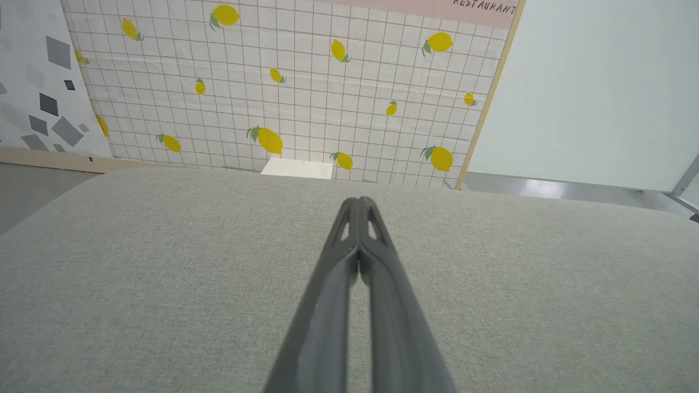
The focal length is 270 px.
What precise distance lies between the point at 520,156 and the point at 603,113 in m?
0.342

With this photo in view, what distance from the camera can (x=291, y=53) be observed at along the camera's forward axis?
0.776m

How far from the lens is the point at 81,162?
3.231 ft

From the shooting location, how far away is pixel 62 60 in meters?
0.778

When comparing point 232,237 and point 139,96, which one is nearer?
point 232,237

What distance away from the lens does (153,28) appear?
2.433 ft

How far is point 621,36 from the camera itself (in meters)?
0.880

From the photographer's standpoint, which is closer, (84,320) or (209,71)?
(84,320)

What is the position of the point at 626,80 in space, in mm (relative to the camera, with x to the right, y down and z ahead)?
(1059, -401, 954)

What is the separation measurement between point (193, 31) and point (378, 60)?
20.94 inches

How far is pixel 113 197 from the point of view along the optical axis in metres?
0.352

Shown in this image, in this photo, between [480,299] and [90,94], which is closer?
[480,299]

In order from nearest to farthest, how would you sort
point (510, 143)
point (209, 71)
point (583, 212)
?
1. point (583, 212)
2. point (209, 71)
3. point (510, 143)

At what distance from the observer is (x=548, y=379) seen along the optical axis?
0.634ft

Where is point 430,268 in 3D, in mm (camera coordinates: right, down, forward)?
(87, 85, 279)

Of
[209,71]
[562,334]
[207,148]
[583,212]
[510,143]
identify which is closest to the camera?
[562,334]

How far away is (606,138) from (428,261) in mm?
1307

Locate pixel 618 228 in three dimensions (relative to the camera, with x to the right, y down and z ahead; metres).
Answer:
(0.412, 0.064, 0.386)

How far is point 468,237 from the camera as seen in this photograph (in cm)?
32.8

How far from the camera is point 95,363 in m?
0.175

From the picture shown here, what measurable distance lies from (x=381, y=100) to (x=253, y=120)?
0.423m

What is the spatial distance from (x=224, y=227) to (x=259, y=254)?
63 mm

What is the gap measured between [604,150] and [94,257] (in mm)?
1617
